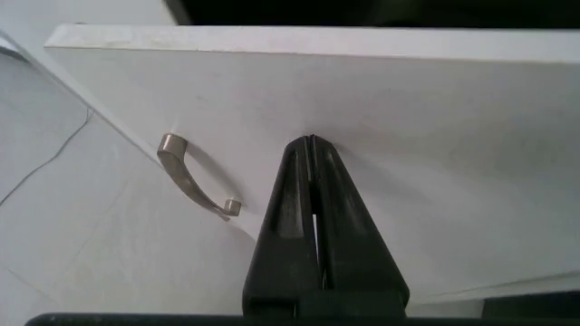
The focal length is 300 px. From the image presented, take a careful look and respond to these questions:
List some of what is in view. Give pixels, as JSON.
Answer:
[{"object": "handle", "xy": [193, 186]}]

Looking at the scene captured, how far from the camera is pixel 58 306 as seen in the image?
2.901ft

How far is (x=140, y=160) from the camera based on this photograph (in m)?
1.103
